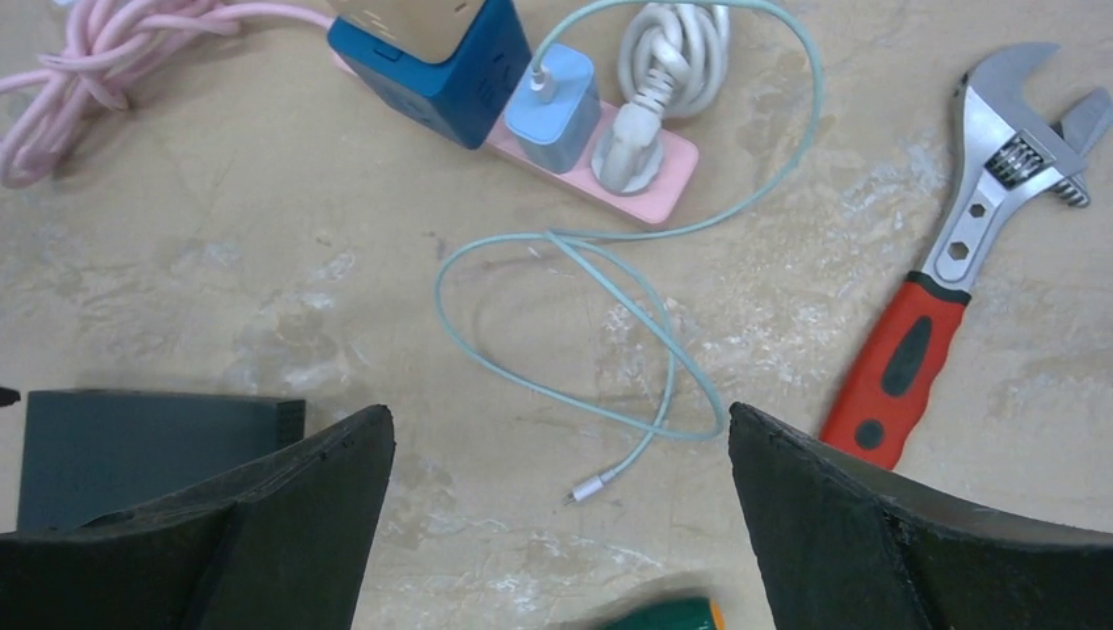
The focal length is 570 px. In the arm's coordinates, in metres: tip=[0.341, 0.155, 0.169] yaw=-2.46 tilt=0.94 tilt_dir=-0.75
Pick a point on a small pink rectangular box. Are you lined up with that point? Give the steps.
Small pink rectangular box: at (647, 206)
Spot straight below the gripper: (617, 407)
Offset right in the image ≈ 0.018 m
Offset up in the image ≈ 0.096 m
Image right, in the arm's axes = (cos(yaw), sin(yaw)) = (cos(-2.46), sin(-2.46)) = (-0.777, -0.630)
Image up, in the arm's axes = (-sin(yaw), cos(yaw)) = (0.630, -0.777)
Move = offset right × image right + offset up × image up = 0.018 × (-0.777, -0.630) + 0.096 × (0.630, -0.777) = (0.046, -0.086) m
Goal = tip + move = (0.341, 0.155) + (0.046, -0.086) = (0.387, 0.069) m
Distance to move = √(0.046² + (-0.086)²) = 0.098 m
Lined up (within 0.02 m)? 0.098 ≥ 0.02, so no
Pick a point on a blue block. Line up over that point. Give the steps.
Blue block: at (550, 125)
Spot straight below the gripper: (617, 407)
Offset right in the image ≈ -0.019 m
Offset up in the image ≈ 0.118 m
Image right, in the arm's axes = (cos(yaw), sin(yaw)) = (cos(-2.46), sin(-2.46)) = (-0.777, -0.630)
Image up, in the arm's axes = (-sin(yaw), cos(yaw)) = (0.630, -0.777)
Move = offset right × image right + offset up × image up = -0.019 × (-0.777, -0.630) + 0.118 × (0.630, -0.777) = (0.089, -0.080) m
Goal = tip + move = (0.341, 0.155) + (0.089, -0.080) = (0.430, 0.075) m
Distance to move = √(0.089² + (-0.080)²) = 0.120 m
Lined up before the move (within 0.02 m)? 0.120 ≥ 0.02, so no
